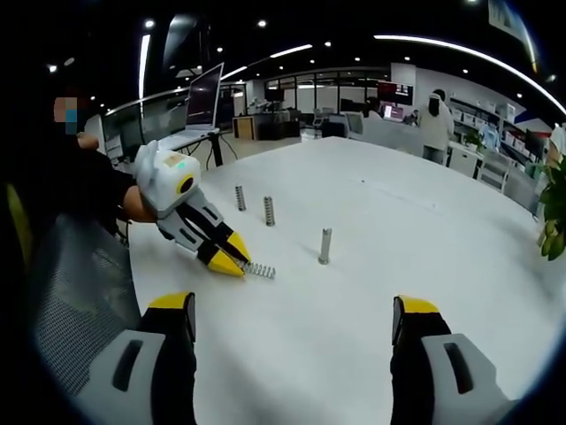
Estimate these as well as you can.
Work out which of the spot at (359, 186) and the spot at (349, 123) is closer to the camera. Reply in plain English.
In the depth comparison of the spot at (359, 186) and the spot at (349, 123), the closer one is the spot at (359, 186).

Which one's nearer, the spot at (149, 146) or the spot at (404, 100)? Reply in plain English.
In the depth comparison of the spot at (149, 146) and the spot at (404, 100), the closer one is the spot at (149, 146).

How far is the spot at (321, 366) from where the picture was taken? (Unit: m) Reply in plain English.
From the viewpoint of this photo, the spot at (321, 366) is 0.14 m away.

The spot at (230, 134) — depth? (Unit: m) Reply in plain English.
The image puts the spot at (230, 134) at a depth of 5.32 m.

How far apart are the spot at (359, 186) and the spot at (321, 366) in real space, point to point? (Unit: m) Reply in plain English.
The Euclidean distance from the spot at (359, 186) to the spot at (321, 366) measures 0.44 m.

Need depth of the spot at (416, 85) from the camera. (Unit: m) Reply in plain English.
The spot at (416, 85) appears at a camera distance of 3.30 m.

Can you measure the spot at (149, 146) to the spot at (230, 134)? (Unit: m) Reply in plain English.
The distance of the spot at (149, 146) from the spot at (230, 134) is about 6.01 m.

